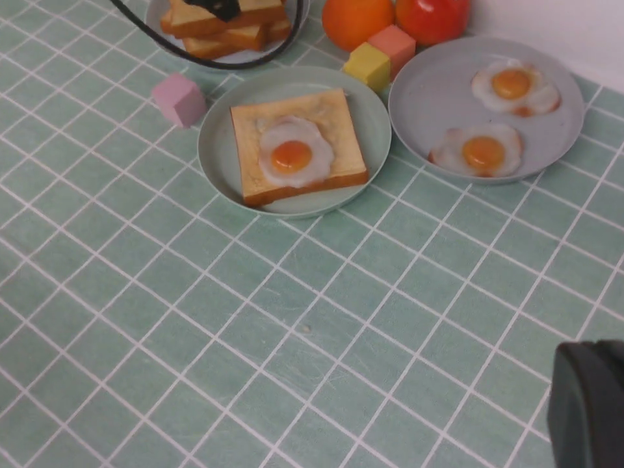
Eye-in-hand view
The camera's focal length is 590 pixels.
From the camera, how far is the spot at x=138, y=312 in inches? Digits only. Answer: 20.4
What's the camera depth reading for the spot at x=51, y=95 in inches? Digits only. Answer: 26.9
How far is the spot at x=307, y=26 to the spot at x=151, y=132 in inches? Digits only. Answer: 8.6
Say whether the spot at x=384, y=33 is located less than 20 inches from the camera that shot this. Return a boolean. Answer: false
